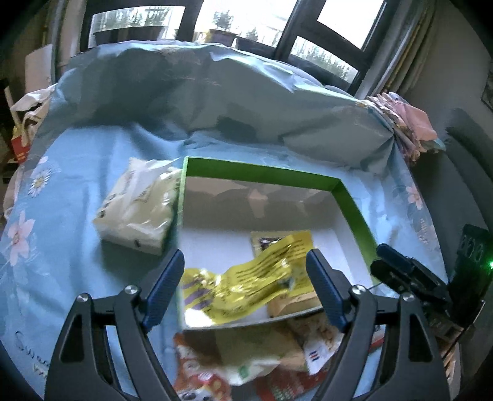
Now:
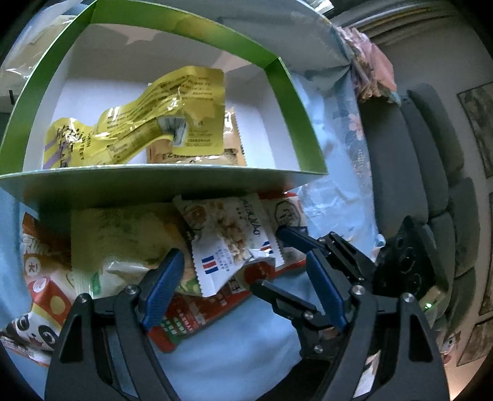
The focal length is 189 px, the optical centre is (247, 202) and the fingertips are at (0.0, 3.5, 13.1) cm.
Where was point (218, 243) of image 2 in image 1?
[319, 343]
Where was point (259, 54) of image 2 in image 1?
[326, 182]
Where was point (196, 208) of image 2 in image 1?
[303, 324]
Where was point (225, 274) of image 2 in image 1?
[323, 360]
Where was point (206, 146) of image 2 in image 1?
[306, 286]
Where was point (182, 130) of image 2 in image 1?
[292, 281]
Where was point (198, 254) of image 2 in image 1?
[307, 350]
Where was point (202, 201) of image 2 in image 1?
[306, 319]
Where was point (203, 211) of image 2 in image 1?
[308, 326]
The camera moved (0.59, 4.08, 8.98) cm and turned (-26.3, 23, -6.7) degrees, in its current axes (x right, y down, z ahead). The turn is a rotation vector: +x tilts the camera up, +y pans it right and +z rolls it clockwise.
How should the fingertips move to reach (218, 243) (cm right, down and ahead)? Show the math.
Match in image 1: (319, 343)
Lens distortion: too large to triangulate
Depth ≈ 12.4 cm
Right of the camera = (x − centre x) × depth / focal length = (218 − 247) × 12.4 / 189 = -1.9 cm
Down from the camera = (y − centre y) × depth / focal length = (243 − 202) × 12.4 / 189 = 2.7 cm
From the fingertips = (right, down, depth) − fingertips = (-1.9, 2.7, 12.4) − (0.0, 3.5, 13.1) = (-1.9, -0.8, -0.7) cm
Between the fingers? yes
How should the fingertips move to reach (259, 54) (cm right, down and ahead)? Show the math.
Match in image 1: (326, 182)
Lens distortion: too large to triangulate
Depth ≈ 21.3 cm
Right of the camera ≈ 1.7 cm
Down from the camera ≈ -21.4 cm
From the fingertips = (right, down, depth) − fingertips = (1.7, -21.4, 21.3) − (0.0, 3.5, 13.1) = (1.7, -24.9, 8.2) cm
Between the fingers? no
